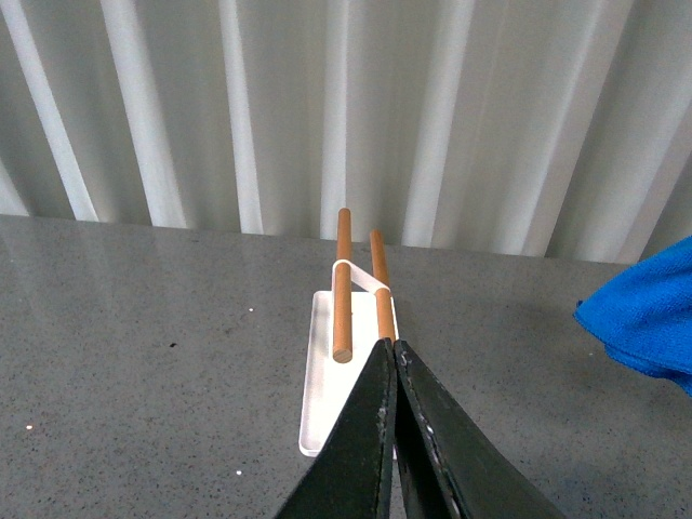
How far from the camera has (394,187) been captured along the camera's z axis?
69.2 cm

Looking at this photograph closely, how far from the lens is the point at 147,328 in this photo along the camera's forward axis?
524mm

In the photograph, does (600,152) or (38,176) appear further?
(38,176)

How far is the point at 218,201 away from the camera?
0.749 m

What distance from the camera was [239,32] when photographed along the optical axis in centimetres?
53.8

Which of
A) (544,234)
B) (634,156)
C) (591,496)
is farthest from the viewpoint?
(544,234)

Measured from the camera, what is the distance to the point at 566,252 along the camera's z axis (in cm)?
75.0

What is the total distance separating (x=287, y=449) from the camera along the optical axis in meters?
0.389

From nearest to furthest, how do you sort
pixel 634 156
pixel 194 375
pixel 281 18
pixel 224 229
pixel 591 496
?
pixel 591 496 → pixel 194 375 → pixel 281 18 → pixel 634 156 → pixel 224 229

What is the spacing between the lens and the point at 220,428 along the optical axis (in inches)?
15.98

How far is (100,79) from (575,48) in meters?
0.668

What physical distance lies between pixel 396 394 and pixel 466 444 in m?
0.017

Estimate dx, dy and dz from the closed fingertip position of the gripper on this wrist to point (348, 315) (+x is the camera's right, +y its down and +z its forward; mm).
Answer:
(-7, 17, 236)

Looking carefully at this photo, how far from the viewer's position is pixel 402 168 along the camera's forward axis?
26.51 inches

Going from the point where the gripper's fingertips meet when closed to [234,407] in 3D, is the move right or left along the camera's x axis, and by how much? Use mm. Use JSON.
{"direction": "left", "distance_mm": 120}

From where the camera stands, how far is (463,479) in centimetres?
6.0

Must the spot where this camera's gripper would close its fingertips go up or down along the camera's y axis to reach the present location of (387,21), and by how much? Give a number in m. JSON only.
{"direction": "up", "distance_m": 0.331}

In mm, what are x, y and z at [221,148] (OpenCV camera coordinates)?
(-200, -188, 690)

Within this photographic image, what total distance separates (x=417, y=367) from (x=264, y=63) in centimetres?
58.4

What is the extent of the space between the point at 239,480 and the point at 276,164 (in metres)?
0.458

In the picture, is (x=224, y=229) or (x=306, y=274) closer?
(x=306, y=274)

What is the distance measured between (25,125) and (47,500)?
615 mm

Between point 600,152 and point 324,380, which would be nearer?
point 324,380

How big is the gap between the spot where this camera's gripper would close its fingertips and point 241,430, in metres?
0.348

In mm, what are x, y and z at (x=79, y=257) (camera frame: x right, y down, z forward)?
(-407, -13, 655)

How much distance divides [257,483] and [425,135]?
0.496 m

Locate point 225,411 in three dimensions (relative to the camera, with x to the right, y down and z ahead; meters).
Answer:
(-0.118, 0.143, 0.423)
